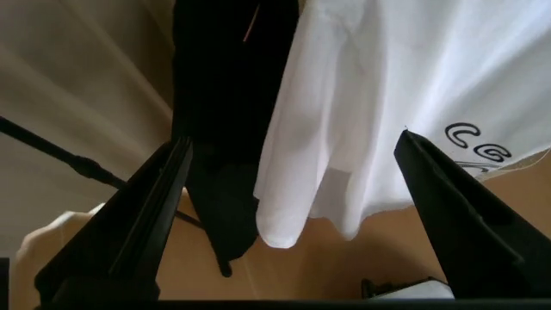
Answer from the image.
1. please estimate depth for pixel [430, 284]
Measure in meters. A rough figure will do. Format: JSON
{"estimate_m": 0.88}
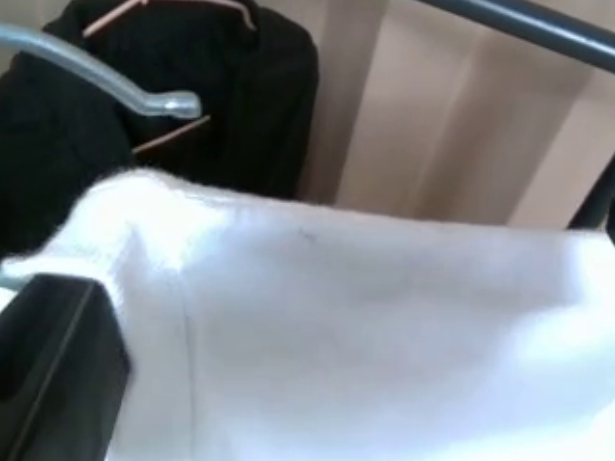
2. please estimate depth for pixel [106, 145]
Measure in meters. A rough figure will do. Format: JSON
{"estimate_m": 0.59}
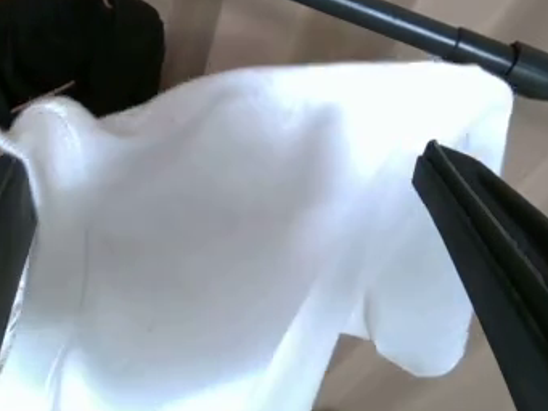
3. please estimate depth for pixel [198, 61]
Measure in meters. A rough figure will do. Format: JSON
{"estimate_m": 0.71}
